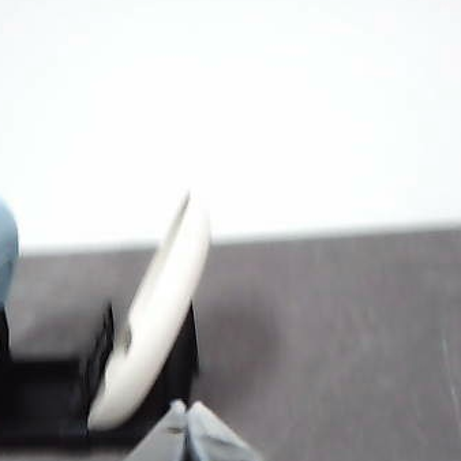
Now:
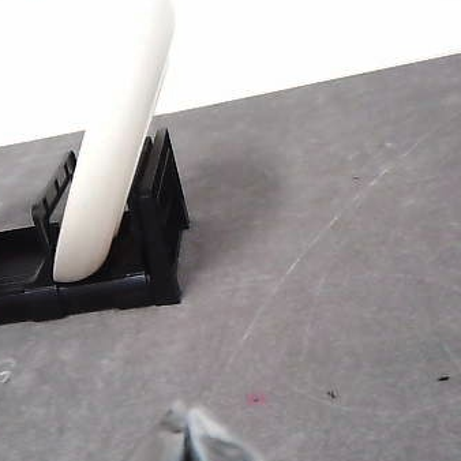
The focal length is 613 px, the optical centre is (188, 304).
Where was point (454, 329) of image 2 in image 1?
out of view
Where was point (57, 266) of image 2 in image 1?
[95, 416]
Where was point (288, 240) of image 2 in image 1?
[282, 404]
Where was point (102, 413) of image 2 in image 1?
out of view
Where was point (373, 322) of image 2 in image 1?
out of view
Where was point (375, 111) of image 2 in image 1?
[364, 278]
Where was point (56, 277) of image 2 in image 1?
[92, 425]
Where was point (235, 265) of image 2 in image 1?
[236, 422]
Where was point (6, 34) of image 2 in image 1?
[52, 167]
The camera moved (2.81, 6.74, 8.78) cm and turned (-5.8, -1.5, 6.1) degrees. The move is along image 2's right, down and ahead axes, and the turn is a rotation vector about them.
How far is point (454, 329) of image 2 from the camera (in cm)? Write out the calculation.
In image 1: out of view, so can't triangulate
Depth ≈ 32.0 cm
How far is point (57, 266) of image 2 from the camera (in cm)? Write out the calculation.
In image 1: (95, 416)
Lens distortion: small
Corrected for the turn = (95, 416) rotated by (5.8, 1.5, -6.1) degrees = (121, 361)
Parallax in y = 361 - 266 = 95 px
Pixels from centre = 361 - 304 = 57 px
Depth = (focal length * move down - pixels from centre * move ahead) / parallax = (613 * 6.74 - 57 * 8.78) / 95 = (4131.62 - 500.46) / 95 = 3631.16 / 95 = 38.2 cm
